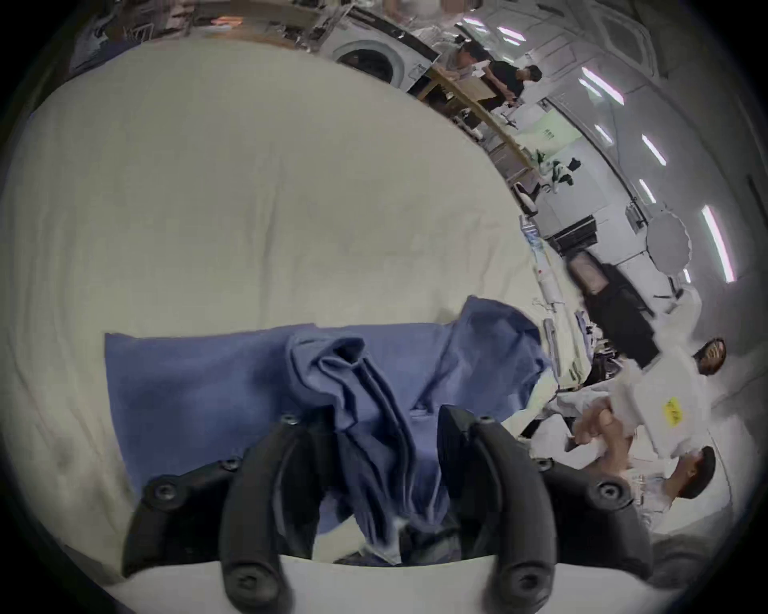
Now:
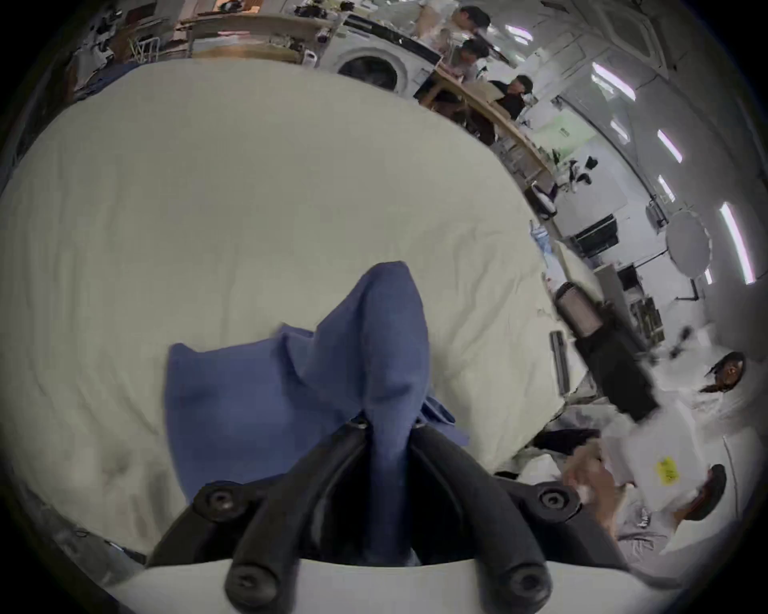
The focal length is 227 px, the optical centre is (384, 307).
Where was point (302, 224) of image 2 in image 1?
[335, 202]
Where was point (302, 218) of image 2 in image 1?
[334, 196]
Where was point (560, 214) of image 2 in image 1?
[540, 214]
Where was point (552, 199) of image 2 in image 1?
[533, 199]
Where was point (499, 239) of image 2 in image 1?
[496, 232]
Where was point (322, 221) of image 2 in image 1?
[353, 201]
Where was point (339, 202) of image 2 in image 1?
[365, 185]
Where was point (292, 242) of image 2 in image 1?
[328, 217]
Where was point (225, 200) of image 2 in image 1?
[254, 171]
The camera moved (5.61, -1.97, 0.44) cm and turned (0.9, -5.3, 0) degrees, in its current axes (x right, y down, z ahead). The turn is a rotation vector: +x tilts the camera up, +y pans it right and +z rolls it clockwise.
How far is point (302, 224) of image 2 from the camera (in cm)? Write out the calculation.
In image 1: (335, 202)
Lens distortion: too large to triangulate
Depth by eye ≈ 22.2 cm
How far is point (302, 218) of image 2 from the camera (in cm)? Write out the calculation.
In image 1: (334, 196)
Lens distortion: too large to triangulate
Depth by eye ≈ 22.5 cm
